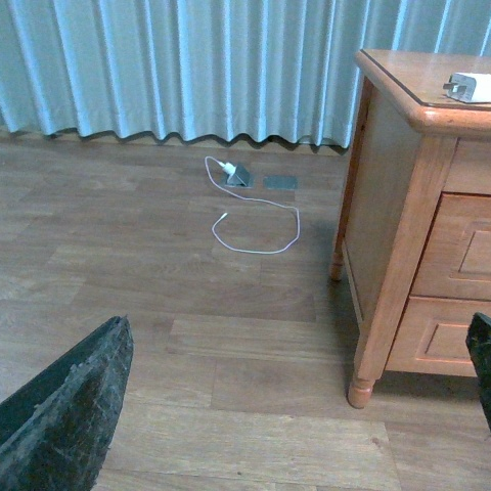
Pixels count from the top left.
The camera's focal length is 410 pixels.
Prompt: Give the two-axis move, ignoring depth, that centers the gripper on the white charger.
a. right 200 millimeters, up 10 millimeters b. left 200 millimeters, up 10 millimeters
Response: a. right 200 millimeters, up 10 millimeters

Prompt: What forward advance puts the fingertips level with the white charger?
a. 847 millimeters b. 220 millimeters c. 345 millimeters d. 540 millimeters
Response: c. 345 millimeters

